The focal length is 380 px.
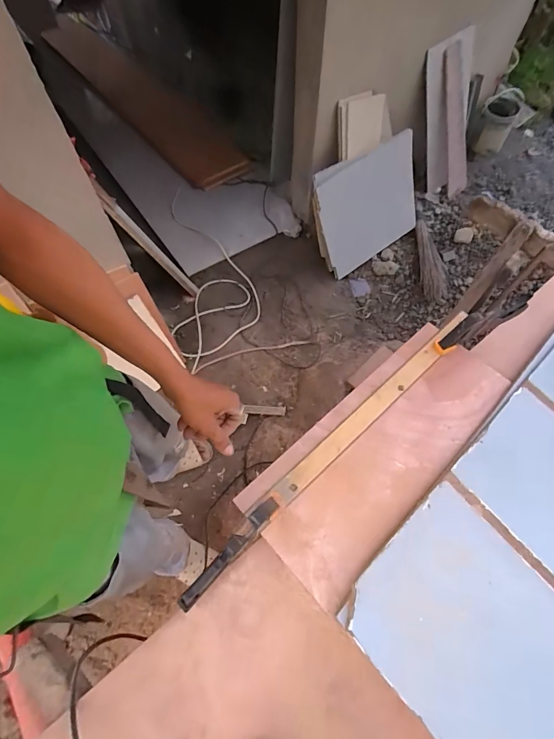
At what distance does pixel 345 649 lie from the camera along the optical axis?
551mm

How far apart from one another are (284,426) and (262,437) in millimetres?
85

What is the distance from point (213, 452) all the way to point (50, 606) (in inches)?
35.18

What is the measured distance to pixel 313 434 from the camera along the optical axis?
0.684 meters

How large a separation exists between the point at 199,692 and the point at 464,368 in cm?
69.6

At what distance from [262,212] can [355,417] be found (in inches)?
53.24

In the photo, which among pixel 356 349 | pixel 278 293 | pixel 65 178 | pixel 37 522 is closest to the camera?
pixel 37 522

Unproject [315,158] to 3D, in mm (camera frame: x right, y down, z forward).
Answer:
(155, -839, 1490)

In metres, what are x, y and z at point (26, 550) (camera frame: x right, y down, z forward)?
(-0.206, 0.148, 0.316)

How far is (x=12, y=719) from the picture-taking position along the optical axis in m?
0.944

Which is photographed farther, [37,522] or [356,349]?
[356,349]

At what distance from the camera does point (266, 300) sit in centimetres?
157.2

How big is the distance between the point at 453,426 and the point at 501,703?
1.274 ft

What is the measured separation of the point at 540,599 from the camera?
0.544m

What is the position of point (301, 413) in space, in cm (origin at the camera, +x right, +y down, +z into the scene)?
(8.7, 15.5, 134.3)

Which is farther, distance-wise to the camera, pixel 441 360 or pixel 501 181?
pixel 501 181

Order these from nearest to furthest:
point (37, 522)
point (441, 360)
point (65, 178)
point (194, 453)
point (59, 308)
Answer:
point (37, 522) → point (59, 308) → point (441, 360) → point (65, 178) → point (194, 453)

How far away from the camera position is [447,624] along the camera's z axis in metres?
0.523

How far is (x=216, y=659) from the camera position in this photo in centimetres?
55.3

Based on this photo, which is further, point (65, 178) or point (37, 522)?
point (65, 178)

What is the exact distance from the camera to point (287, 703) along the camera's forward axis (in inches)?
20.71

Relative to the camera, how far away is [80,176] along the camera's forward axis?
959mm

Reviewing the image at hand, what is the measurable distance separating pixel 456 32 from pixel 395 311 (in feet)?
3.231
